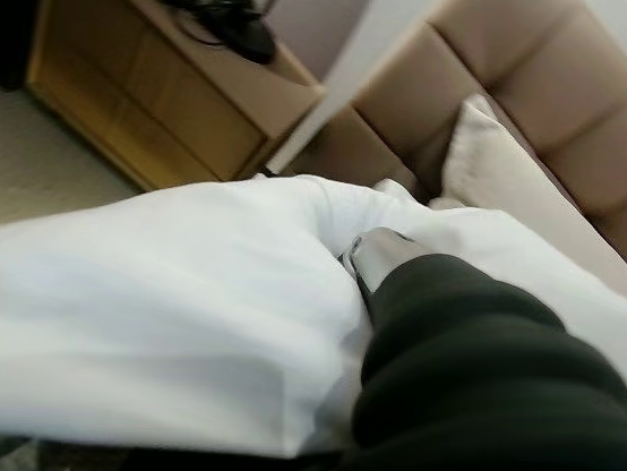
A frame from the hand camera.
Would you say the spot at 152,93 is behind the spot at 608,193, depth-wise, from the camera's view?
no
How far back from the lens is the spot at 522,185? Give it in centimeters.
64.9
Estimate how far from the lens the spot at 74,204 is. Give it in centimeters.
63.0
Compute the depth of the spot at 477,137 in camera coordinates. Give it in centimeters.
68.5
What depth would a depth sensor at the camera report for the spot at 361,153? Give it in centimeters.
77.6
what depth is the spot at 46,151 at
Give it in centimeters.
65.5
